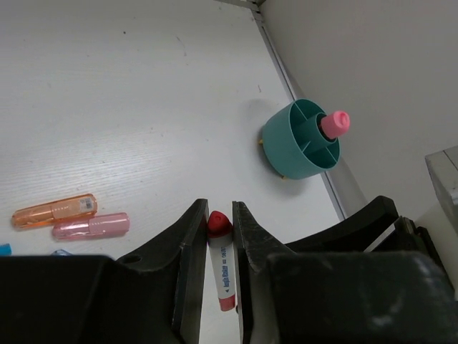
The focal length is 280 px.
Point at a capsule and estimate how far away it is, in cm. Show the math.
Location: (81, 206)
Endpoints: (52, 202), (56, 222)
Apparent size = √((56 - 52)² + (222 - 202)²) = 20 px
Actual size ≈ 2.3 cm
Distance = focal length · actual size / apparent size = 280 · 2.3 / 20 = 32.2 cm
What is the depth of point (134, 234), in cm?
37.5
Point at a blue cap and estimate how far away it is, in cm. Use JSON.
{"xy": [5, 249], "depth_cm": 28.9}
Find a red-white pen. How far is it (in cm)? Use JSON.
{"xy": [218, 226], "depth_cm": 14.0}
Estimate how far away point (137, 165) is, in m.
0.406
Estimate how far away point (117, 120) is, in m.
0.408
